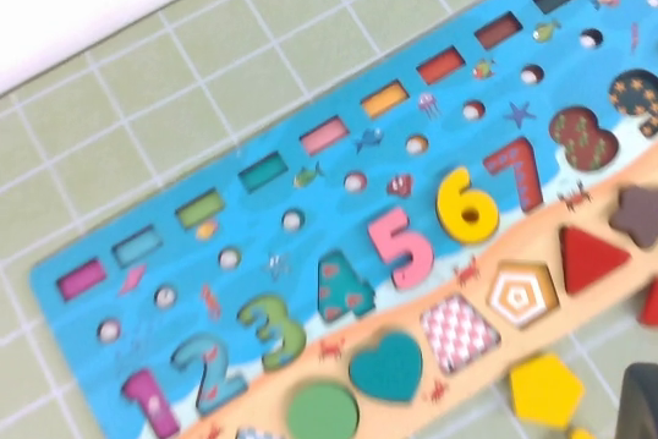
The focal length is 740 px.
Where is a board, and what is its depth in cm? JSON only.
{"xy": [267, 324], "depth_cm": 37.8}
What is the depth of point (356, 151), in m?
0.404
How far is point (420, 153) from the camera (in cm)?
40.3
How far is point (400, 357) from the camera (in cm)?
36.7
